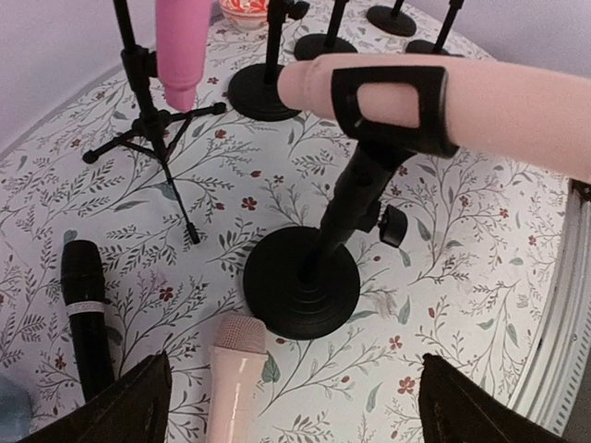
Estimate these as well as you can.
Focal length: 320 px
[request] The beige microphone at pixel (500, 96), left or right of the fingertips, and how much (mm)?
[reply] The sideways correction needed to align the end effector with the beige microphone at pixel (500, 96) is 75 mm right.
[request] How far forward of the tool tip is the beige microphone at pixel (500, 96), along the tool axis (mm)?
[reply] Ignoring sideways offset, the beige microphone at pixel (500, 96) is ahead of the fingertips along the gripper's axis by 40 mm.
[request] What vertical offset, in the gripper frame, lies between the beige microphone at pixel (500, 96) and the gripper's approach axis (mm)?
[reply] In tool coordinates, the vertical delta from the gripper's pointing axis to the beige microphone at pixel (500, 96) is 87 mm up.
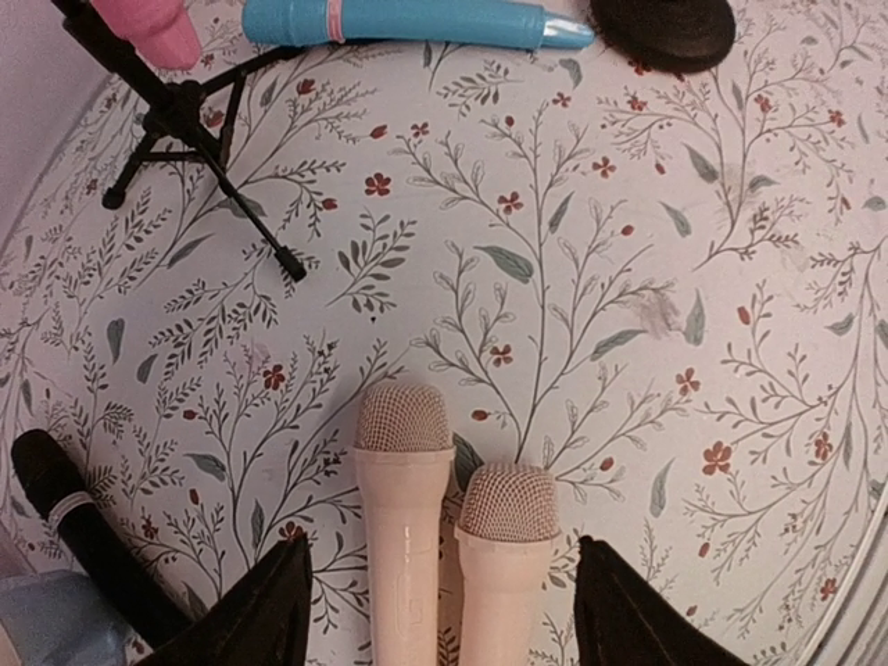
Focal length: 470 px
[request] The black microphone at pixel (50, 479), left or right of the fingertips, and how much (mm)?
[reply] The sideways correction needed to align the end effector with the black microphone at pixel (50, 479) is 255 mm left.
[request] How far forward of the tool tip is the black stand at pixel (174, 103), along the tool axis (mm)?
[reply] Ignoring sideways offset, the black stand at pixel (174, 103) is ahead of the fingertips along the gripper's axis by 185 mm.
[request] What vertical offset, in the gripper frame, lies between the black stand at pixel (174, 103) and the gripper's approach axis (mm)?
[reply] In tool coordinates, the vertical delta from the gripper's pointing axis to the black stand at pixel (174, 103) is 107 mm up.
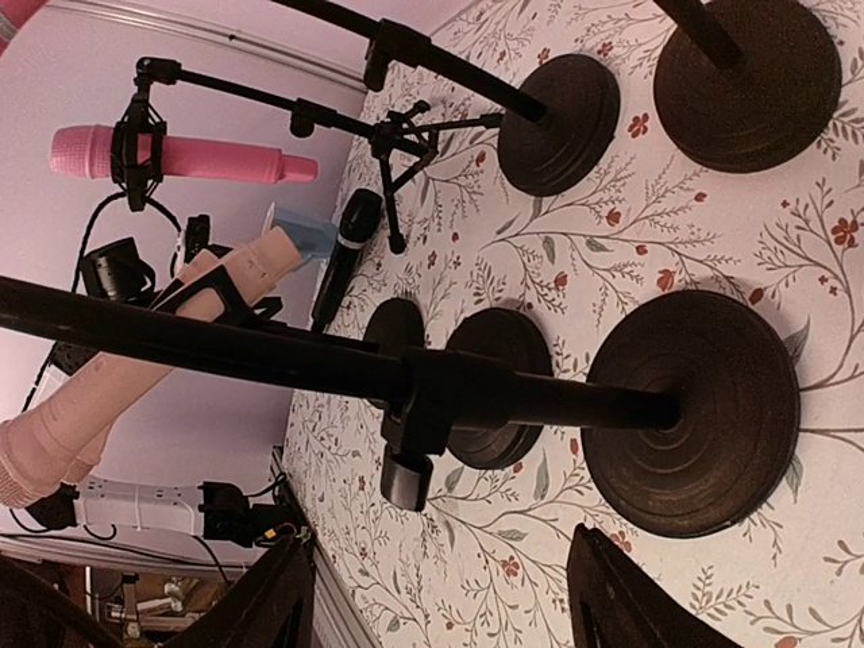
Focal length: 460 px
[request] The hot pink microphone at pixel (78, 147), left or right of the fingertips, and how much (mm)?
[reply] The sideways correction needed to align the end effector with the hot pink microphone at pixel (78, 147) is 273 mm left.
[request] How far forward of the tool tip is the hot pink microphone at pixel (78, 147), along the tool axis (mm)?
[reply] Ignoring sideways offset, the hot pink microphone at pixel (78, 147) is ahead of the fingertips along the gripper's axis by 234 mm.
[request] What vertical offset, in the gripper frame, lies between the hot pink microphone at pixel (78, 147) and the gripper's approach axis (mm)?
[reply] In tool coordinates, the vertical delta from the gripper's pointing axis to the hot pink microphone at pixel (78, 147) is 96 mm up.
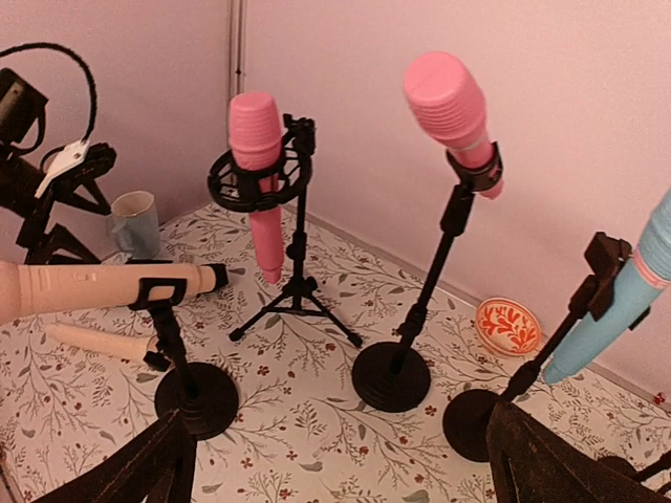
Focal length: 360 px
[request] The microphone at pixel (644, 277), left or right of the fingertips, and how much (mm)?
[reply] The sideways correction needed to align the end effector with the microphone at pixel (644, 277) is 194 mm right.
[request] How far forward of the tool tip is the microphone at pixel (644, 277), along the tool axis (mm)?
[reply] Ignoring sideways offset, the microphone at pixel (644, 277) is ahead of the fingertips along the gripper's axis by 81 mm.
